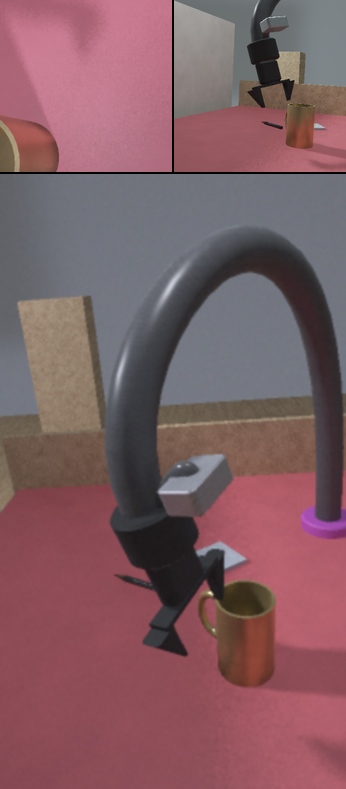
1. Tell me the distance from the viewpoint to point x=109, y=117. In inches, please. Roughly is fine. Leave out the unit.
10
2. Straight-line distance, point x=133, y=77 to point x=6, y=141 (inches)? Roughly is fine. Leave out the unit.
5
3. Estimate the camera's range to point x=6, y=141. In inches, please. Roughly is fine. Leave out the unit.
10
